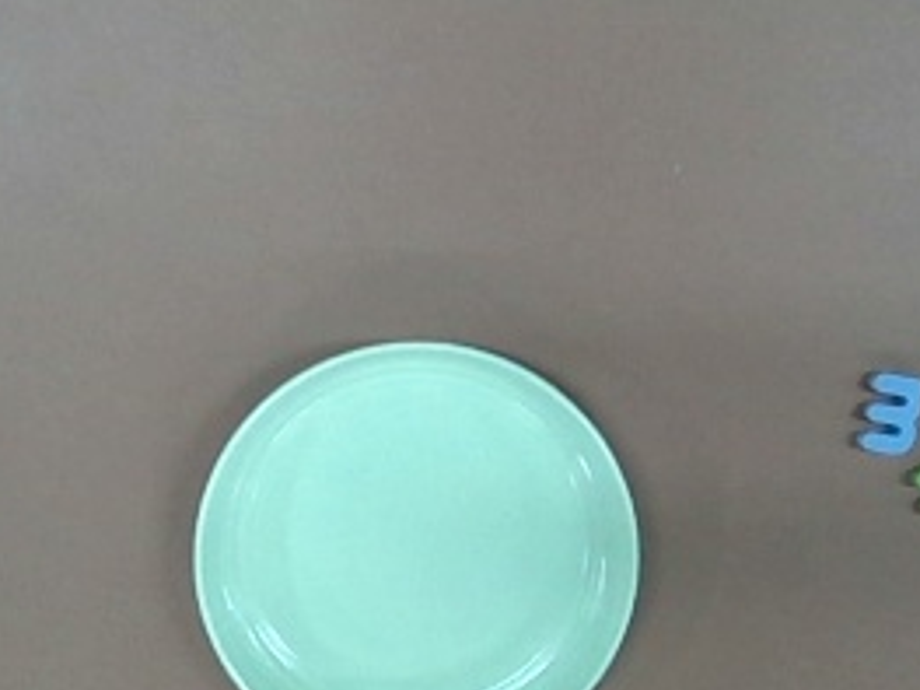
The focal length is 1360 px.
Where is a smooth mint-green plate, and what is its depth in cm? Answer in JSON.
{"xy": [414, 548], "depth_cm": 63.1}
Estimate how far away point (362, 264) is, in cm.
61.8
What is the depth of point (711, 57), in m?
0.608
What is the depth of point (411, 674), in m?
0.639
